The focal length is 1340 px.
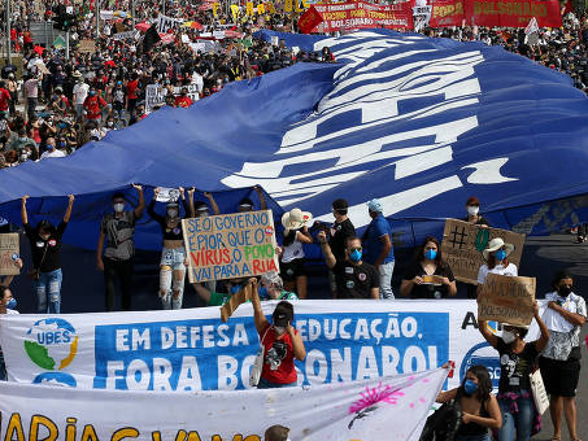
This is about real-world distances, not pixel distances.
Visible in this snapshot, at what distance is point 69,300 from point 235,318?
5256 mm

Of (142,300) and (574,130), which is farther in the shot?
(574,130)

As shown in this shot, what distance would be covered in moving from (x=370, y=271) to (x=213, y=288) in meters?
2.19

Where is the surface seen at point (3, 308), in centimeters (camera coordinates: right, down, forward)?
(-259, 78, 1210)

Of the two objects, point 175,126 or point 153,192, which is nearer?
point 153,192

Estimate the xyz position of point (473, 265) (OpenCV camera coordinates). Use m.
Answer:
(1.82, 0.46, 13.61)

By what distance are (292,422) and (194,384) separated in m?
2.63

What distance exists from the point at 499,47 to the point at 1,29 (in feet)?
151

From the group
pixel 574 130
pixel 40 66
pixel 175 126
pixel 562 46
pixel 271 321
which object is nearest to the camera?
pixel 271 321

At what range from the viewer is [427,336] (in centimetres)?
1196

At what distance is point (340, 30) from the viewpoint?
48030 mm

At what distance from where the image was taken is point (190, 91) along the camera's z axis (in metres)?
34.0

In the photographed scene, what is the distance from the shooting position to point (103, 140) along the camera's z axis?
21.6 m

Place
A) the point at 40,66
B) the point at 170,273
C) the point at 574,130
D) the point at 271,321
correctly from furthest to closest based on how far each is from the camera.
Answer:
the point at 40,66
the point at 574,130
the point at 170,273
the point at 271,321

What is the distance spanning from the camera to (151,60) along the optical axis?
49457 millimetres

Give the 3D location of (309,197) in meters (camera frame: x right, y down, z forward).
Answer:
(0.21, -0.31, 18.19)

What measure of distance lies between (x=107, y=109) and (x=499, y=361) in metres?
26.6

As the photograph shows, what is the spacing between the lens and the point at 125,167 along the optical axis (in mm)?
20579

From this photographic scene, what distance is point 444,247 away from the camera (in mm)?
13906

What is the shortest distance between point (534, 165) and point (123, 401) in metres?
9.06

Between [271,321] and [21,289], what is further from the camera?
[21,289]

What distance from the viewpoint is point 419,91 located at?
1044 inches

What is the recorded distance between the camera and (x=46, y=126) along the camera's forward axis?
2572 cm
